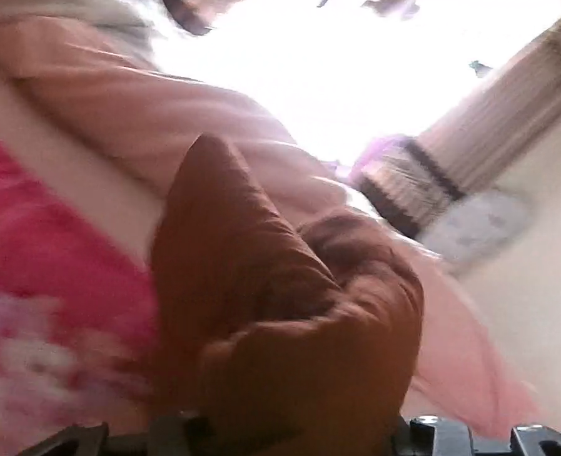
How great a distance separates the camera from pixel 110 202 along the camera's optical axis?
52.1 centimetres

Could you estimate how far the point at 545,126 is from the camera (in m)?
2.351

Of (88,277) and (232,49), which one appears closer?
(88,277)

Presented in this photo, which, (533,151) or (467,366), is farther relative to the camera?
(533,151)

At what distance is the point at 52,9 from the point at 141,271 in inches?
15.90

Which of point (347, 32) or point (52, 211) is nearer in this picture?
point (52, 211)

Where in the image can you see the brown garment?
(284, 314)

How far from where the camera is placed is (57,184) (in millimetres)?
457

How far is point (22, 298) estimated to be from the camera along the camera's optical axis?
0.971ft

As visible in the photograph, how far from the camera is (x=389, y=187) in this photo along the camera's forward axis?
8.116ft

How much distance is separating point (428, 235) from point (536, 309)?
755mm

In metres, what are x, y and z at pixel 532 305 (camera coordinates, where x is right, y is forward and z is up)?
(1.148, 1.898, -0.333)

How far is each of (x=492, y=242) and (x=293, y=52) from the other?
5.521 ft

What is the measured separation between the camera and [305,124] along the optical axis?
2.745 metres

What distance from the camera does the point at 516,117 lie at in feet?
7.610

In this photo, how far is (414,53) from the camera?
2.736 m

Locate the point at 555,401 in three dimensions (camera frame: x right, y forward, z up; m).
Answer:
(1.043, 1.471, -0.643)

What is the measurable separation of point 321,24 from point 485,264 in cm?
178.7
